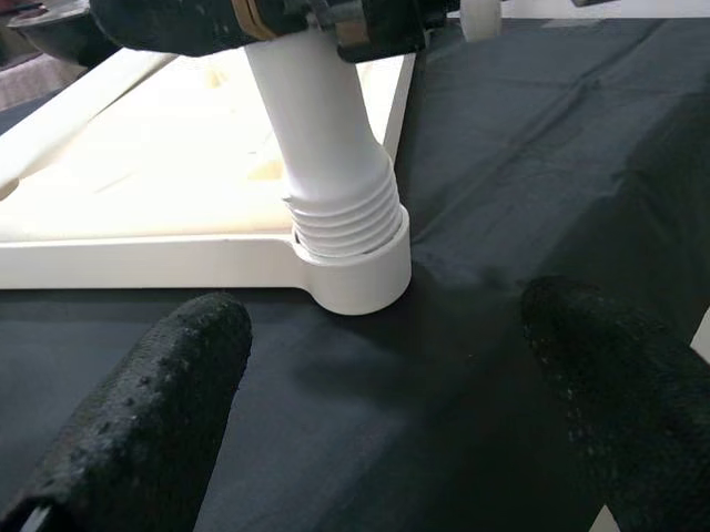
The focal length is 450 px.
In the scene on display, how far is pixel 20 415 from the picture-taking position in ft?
0.704

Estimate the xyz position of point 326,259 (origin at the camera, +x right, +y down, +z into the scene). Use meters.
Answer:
(-0.015, -0.003, 0.203)

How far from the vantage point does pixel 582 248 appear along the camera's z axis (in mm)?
235

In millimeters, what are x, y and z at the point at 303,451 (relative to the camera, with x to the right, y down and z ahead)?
(-22, 73, 175)

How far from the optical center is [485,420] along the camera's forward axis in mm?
178

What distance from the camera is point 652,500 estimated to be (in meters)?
0.061

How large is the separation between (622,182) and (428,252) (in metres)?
0.128

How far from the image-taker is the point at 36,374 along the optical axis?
235 mm

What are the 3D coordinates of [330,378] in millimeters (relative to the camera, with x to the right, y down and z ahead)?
(-13, 50, 199)

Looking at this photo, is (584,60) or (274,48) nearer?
(274,48)

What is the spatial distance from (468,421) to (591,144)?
223mm

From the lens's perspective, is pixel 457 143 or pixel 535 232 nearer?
pixel 535 232

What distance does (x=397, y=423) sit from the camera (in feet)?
0.586

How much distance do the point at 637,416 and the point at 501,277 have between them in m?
0.166

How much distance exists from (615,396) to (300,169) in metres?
0.137

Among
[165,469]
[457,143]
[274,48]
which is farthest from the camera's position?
[457,143]

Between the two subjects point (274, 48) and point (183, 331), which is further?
point (274, 48)

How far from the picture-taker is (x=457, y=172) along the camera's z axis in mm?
312

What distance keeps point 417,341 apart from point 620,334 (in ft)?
0.451

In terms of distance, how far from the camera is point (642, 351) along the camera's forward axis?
0.068m

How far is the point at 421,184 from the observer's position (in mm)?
309

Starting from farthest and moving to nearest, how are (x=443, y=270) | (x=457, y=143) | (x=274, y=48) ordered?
(x=457, y=143) → (x=443, y=270) → (x=274, y=48)
